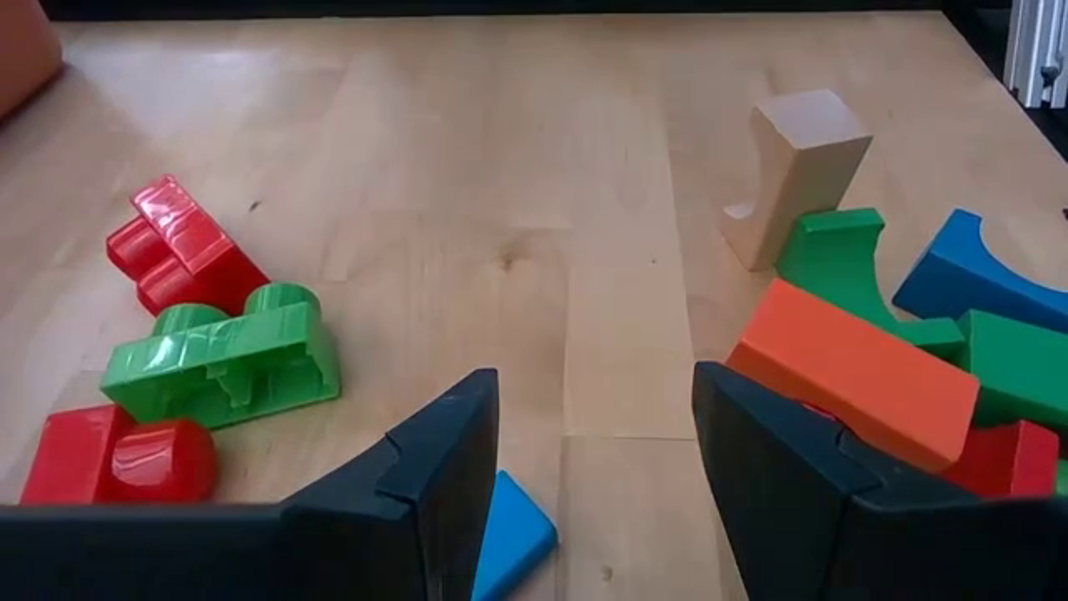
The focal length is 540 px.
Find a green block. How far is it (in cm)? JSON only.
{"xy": [221, 369], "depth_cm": 17.1}
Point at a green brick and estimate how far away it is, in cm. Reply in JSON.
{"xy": [1013, 353], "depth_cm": 15.8}
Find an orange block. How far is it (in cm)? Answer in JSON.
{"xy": [810, 351], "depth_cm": 15.0}
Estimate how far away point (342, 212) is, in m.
0.252
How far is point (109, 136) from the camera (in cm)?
29.9
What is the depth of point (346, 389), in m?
0.195
